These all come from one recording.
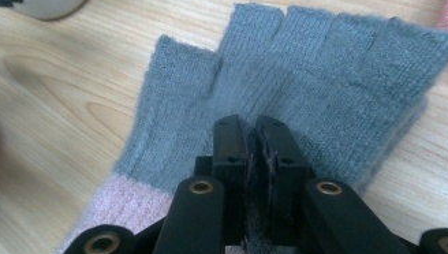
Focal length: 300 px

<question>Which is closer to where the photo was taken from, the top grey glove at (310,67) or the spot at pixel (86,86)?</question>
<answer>top grey glove at (310,67)</answer>
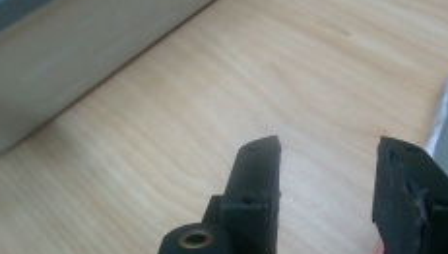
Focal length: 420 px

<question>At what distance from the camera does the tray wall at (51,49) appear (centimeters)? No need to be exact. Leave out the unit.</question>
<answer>27</answer>
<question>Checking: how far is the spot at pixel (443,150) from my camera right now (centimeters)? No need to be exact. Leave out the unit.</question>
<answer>20</answer>
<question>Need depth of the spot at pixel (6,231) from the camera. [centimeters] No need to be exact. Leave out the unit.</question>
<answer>26</answer>
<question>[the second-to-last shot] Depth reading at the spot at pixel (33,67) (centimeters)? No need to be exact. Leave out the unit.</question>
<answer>20</answer>
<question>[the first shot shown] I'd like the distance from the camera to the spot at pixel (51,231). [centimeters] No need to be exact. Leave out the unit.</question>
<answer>15</answer>
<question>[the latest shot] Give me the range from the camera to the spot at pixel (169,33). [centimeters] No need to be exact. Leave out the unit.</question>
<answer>34</answer>
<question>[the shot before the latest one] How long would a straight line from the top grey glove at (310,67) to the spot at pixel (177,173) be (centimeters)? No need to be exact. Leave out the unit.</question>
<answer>7</answer>
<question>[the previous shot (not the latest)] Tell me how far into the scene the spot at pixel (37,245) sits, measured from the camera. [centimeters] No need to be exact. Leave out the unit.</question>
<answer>15</answer>
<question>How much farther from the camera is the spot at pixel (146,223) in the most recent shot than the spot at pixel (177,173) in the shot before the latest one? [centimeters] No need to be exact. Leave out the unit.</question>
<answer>11</answer>
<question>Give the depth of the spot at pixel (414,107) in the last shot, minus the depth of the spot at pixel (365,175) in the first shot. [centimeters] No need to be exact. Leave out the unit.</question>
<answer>14</answer>
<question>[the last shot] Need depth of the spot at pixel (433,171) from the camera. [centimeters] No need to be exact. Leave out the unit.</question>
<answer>8</answer>
